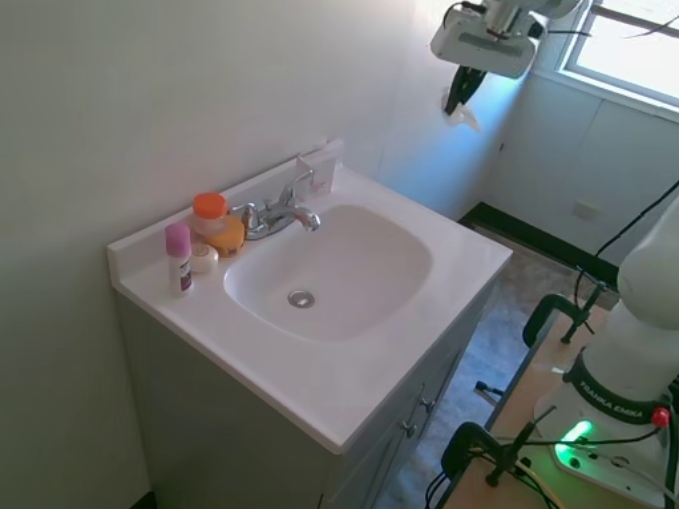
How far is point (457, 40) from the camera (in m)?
0.912
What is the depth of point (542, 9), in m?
0.800
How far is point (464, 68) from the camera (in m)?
0.963
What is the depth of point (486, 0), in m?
0.883
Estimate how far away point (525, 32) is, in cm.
91.1
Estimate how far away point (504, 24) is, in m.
0.885
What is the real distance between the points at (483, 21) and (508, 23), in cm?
4.4
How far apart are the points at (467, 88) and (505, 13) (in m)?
0.146
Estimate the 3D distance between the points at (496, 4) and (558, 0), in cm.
12.1
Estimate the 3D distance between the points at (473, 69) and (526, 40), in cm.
9.9
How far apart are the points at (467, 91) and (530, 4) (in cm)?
21.8
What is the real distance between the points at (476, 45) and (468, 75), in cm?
5.7
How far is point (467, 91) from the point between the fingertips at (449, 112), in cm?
5.4
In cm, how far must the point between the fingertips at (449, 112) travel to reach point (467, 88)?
5.8
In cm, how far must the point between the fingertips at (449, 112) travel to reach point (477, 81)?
7.6
